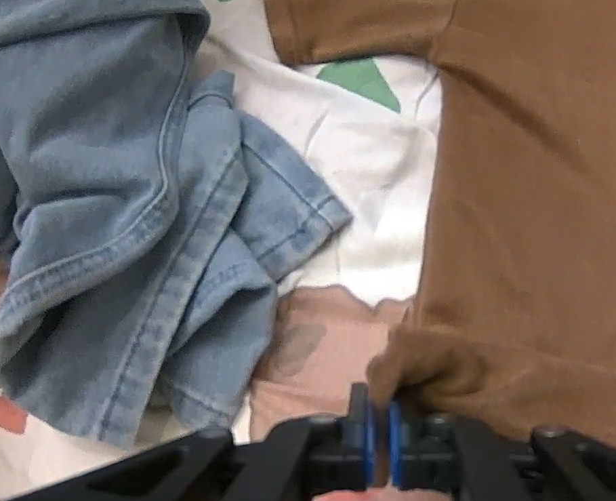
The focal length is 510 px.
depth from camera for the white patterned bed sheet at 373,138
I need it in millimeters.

The white patterned bed sheet at 373,138 lies at roughly 286 millimeters from the camera.

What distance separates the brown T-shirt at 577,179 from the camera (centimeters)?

The range from the camera to the brown T-shirt at 577,179 is 24.8 centimeters.

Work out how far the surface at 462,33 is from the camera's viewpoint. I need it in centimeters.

From the lens, the surface at 462,33 is about 29.7 centimeters away.

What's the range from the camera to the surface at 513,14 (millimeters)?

The surface at 513,14 appears at a camera distance of 301 millimeters.

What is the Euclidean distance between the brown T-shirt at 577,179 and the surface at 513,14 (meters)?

The straight-line distance between the brown T-shirt at 577,179 and the surface at 513,14 is 0.138 meters.

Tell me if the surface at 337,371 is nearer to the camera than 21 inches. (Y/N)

Y

